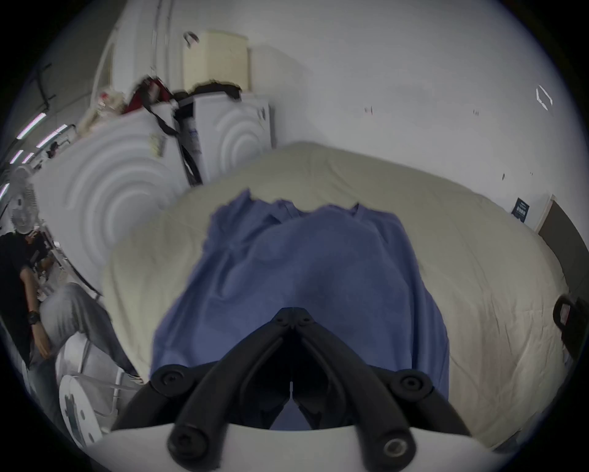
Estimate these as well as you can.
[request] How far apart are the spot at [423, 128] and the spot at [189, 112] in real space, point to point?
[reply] About 115.4 cm.
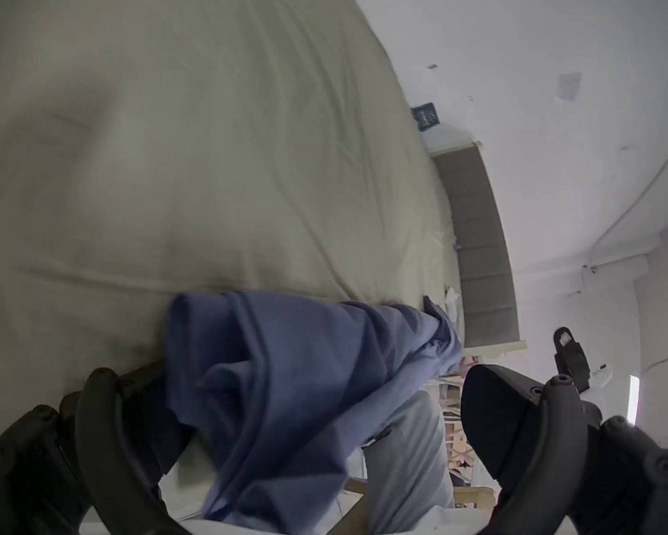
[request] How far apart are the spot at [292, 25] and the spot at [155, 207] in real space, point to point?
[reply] About 24.5 cm.
